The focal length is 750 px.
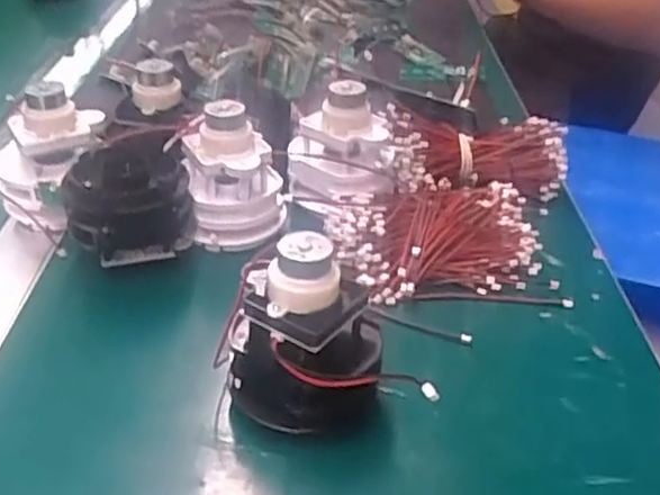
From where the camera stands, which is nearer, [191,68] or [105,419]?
[105,419]

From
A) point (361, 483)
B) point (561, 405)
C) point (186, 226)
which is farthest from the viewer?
point (186, 226)

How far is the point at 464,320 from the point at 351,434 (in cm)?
10.6

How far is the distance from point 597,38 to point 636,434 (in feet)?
2.707

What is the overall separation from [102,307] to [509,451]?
0.222 metres

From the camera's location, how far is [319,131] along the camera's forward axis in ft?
1.525

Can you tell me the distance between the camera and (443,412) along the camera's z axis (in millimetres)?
354

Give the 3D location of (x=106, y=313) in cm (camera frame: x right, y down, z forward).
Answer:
(-11.9, 3.5, 39.9)

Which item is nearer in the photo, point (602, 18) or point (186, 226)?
point (186, 226)

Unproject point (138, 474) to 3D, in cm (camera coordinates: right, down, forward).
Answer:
(-8.2, 9.7, 31.9)

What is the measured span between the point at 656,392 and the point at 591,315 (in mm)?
62

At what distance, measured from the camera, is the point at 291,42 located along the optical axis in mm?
675

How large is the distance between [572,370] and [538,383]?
0.022m

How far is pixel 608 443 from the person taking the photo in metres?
0.344

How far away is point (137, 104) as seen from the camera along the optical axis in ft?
1.585

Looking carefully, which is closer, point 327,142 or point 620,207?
point 327,142

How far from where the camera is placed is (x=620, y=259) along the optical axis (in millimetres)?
782

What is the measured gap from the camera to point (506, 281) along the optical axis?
0.438 m

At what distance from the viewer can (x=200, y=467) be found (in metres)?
0.326

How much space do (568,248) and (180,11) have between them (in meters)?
0.481

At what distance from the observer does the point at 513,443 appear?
33.9 cm

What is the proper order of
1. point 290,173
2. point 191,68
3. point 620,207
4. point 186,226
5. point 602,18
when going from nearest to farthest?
point 186,226, point 290,173, point 191,68, point 620,207, point 602,18

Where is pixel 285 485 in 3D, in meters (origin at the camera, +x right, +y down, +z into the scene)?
(-0.019, 0.101, 0.317)
